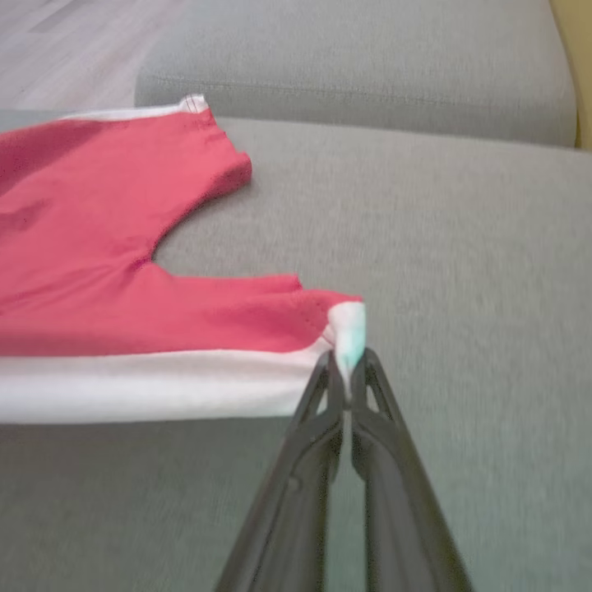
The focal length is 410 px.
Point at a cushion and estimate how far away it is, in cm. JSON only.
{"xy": [438, 67], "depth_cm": 45.2}
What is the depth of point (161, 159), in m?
0.29
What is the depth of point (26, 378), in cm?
15.9
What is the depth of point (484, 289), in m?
0.24
